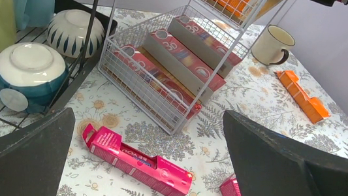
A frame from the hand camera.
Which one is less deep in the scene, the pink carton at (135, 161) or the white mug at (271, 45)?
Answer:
the pink carton
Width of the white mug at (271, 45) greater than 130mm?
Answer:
no
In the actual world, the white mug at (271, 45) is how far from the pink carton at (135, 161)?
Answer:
53.6cm
